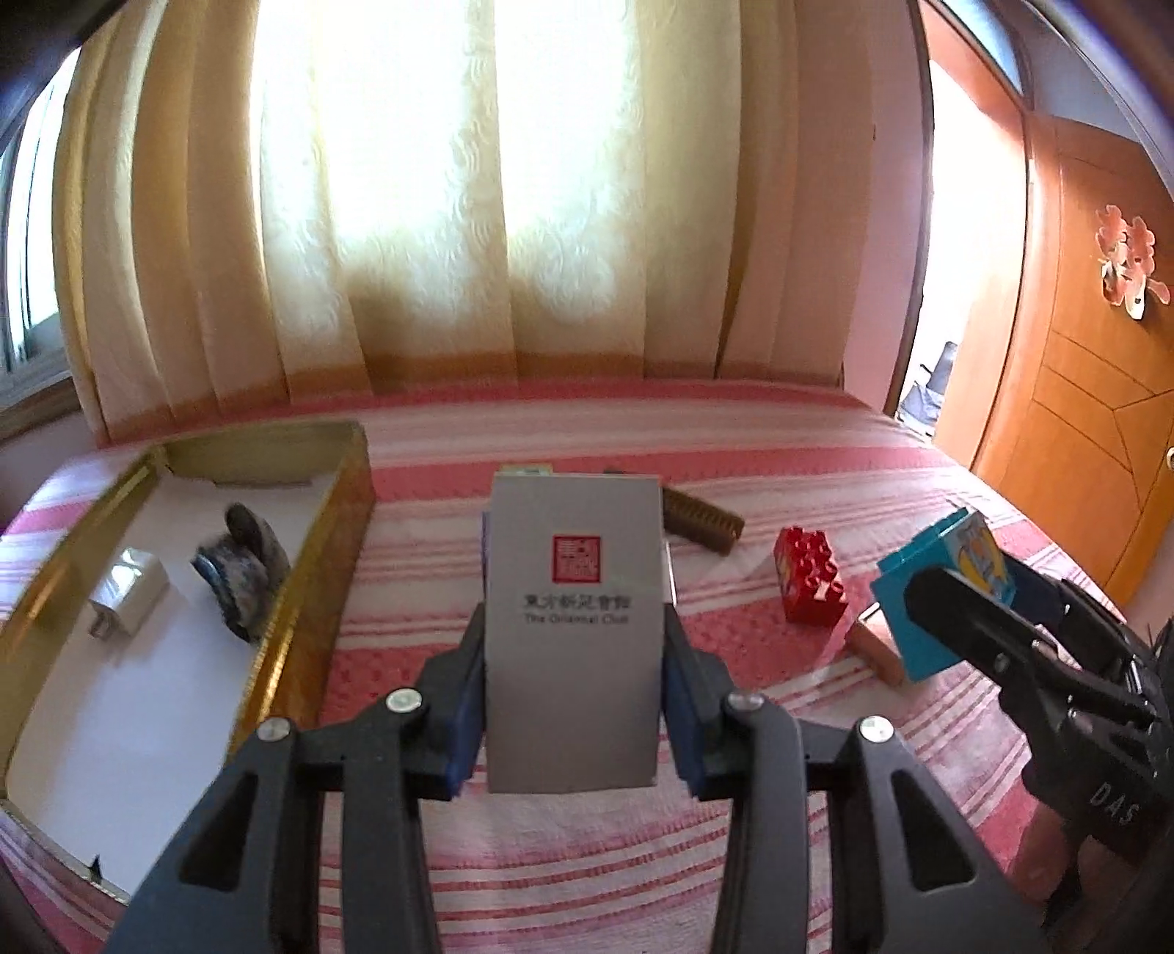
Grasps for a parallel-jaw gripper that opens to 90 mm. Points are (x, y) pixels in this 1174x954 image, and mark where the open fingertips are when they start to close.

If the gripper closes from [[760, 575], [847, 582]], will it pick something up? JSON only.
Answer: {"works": true}

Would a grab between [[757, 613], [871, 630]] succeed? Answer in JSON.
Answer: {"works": false, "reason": "blocked"}

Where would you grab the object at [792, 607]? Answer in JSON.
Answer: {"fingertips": [[761, 580], [844, 577]]}

